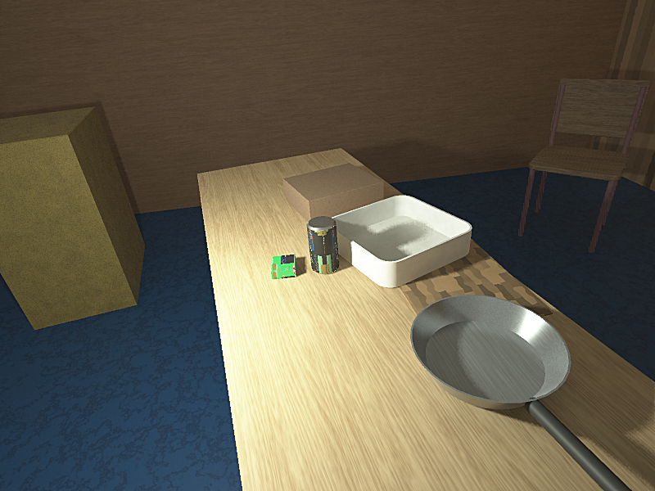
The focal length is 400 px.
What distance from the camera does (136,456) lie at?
1.400 meters

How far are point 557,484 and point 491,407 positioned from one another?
11.3cm

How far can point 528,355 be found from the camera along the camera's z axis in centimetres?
66.3

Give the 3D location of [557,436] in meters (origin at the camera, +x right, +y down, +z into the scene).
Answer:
(0.284, 0.237, 0.493)

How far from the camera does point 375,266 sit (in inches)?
33.61

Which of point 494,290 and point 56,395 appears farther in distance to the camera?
point 56,395

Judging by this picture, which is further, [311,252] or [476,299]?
[311,252]

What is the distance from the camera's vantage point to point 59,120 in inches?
78.09

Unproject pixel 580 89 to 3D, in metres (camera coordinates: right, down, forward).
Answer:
(1.441, -0.890, 2.274)

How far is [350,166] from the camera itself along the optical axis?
52.03 inches

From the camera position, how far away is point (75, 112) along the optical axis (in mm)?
2152

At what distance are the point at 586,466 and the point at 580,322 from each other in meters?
1.586

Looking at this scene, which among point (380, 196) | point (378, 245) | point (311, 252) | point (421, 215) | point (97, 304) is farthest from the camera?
point (97, 304)

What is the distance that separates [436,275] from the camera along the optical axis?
88.3 centimetres

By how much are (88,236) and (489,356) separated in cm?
190.0

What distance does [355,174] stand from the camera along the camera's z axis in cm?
125.2

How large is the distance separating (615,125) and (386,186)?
175.3 cm

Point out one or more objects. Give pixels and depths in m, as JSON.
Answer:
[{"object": "bin", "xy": [399, 239], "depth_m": 1.025}, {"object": "pan", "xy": [502, 364], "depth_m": 0.651}, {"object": "box", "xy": [283, 267], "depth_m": 0.926}]
